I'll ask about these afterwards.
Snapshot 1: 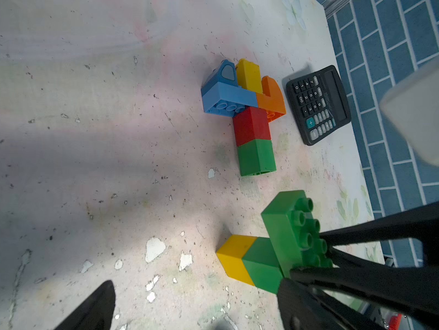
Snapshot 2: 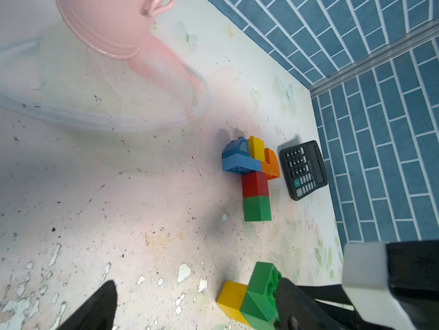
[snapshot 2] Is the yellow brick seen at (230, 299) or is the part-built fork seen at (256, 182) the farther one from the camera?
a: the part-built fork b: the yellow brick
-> a
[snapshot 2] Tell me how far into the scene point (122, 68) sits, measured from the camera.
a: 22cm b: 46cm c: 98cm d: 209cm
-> a
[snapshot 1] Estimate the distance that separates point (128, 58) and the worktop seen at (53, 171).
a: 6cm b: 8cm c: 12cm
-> c
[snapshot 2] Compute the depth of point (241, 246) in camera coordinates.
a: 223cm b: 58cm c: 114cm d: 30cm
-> d
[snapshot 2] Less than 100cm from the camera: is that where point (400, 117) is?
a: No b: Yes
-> b
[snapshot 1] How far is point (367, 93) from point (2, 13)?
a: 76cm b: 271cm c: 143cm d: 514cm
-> a
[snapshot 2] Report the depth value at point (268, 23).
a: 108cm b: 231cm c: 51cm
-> c
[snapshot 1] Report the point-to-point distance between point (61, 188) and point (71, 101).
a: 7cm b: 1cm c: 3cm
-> a
